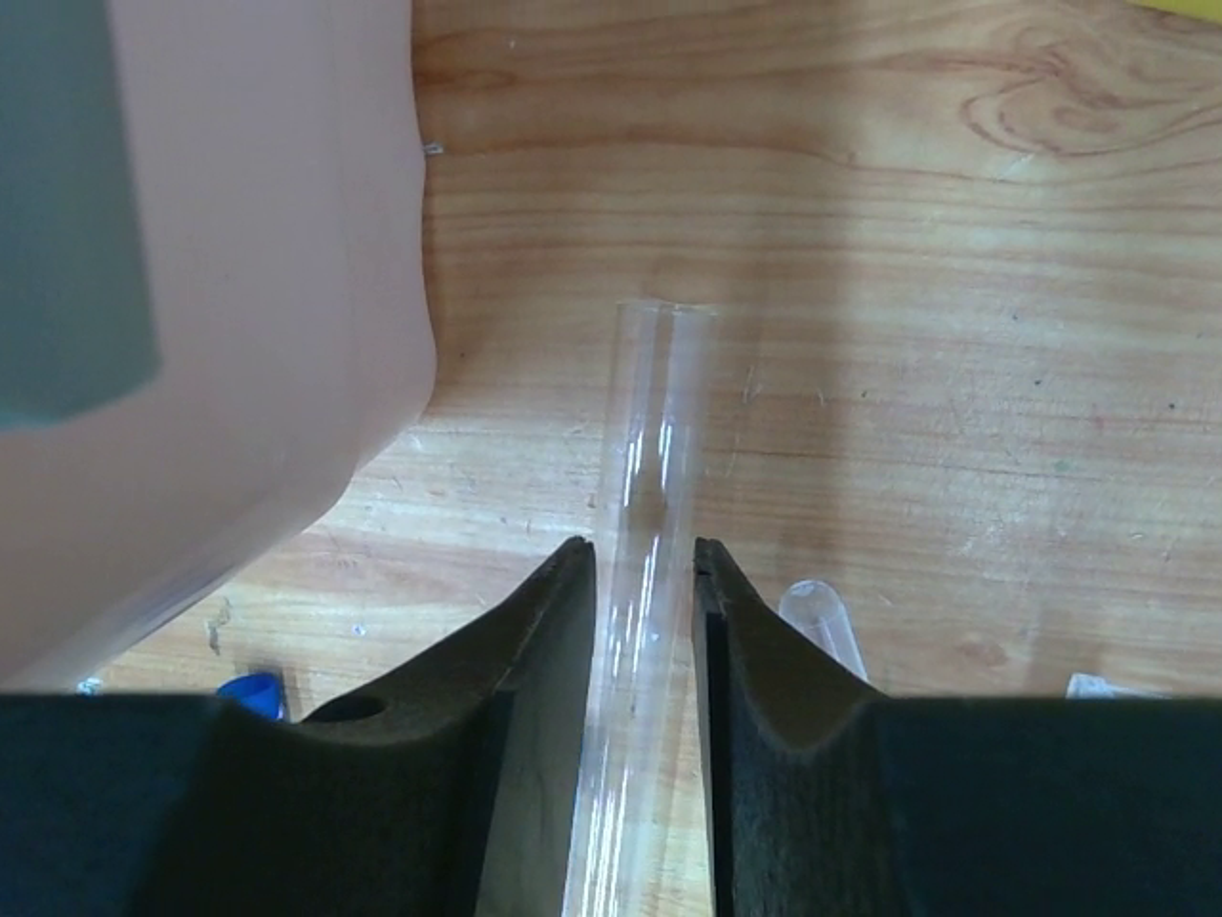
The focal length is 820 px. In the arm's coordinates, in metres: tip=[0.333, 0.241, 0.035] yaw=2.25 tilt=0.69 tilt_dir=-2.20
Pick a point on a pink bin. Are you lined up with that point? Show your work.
Pink bin: at (256, 285)
Going straight down, the gripper lands at: (662, 536)
Error right in the image ≈ -0.040 m
Error up in the image ≈ 0.049 m
Image right, in the arm's axes = (cos(yaw), sin(yaw)) = (cos(2.25), sin(2.25)) = (-0.628, 0.778)
Image up, in the arm's axes = (-sin(yaw), cos(yaw)) = (-0.778, -0.628)
Move = error right * image right + error up * image up = -0.040 * (-0.628, 0.778) + 0.049 * (-0.778, -0.628) = (-0.013, -0.062) m
Goal = tip + move = (0.333, 0.241) + (-0.013, -0.062) = (0.320, 0.179) m
Length of the move = sqrt((-0.013)^2 + (-0.062)^2) = 0.063 m
Lined up (within 0.02 m)? 0.063 >= 0.02, so no
